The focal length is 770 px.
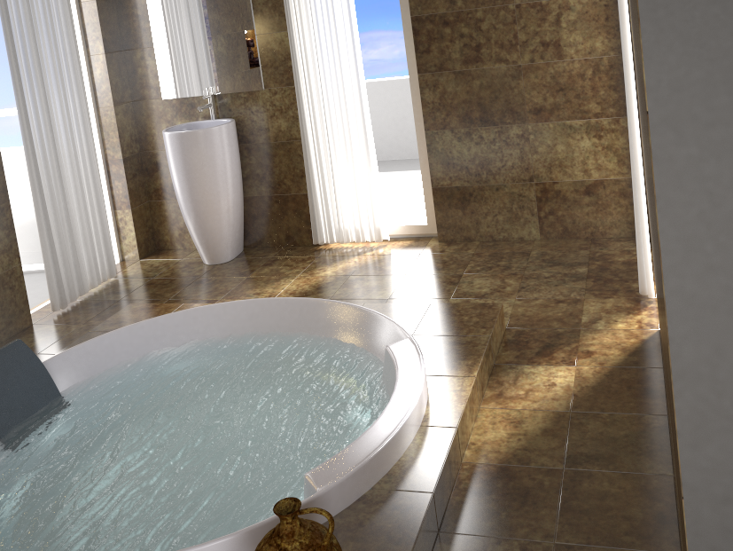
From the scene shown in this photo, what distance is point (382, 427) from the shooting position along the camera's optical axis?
8.65 feet

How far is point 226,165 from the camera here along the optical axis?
4842 mm

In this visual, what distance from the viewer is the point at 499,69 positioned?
4372mm

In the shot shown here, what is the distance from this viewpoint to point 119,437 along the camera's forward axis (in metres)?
3.10

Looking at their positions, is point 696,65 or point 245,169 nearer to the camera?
point 696,65

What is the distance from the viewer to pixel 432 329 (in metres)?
3.45

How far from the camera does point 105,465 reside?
293 cm

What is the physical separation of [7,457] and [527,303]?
228 cm

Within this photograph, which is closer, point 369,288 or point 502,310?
point 502,310

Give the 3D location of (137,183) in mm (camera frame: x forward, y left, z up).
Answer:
(5369, 1584, 631)

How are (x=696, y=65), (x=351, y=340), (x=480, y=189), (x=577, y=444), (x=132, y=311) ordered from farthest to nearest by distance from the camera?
1. (x=480, y=189)
2. (x=132, y=311)
3. (x=351, y=340)
4. (x=577, y=444)
5. (x=696, y=65)

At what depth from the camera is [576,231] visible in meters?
4.59

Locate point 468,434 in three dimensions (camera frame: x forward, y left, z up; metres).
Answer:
(2.88, -0.36, -0.53)

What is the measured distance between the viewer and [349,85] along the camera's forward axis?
4.69 meters

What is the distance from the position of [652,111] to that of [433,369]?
253 cm

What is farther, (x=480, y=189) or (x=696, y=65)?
(x=480, y=189)

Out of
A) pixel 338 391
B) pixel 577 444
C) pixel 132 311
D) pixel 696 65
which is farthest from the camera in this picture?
pixel 132 311

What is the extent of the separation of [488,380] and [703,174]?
265 centimetres

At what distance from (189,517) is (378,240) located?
262 cm

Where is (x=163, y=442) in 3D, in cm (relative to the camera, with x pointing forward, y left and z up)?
(302, 73, -58)

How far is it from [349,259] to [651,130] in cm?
421

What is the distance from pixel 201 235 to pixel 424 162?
58.5 inches

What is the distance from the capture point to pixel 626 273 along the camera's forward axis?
13.2 feet
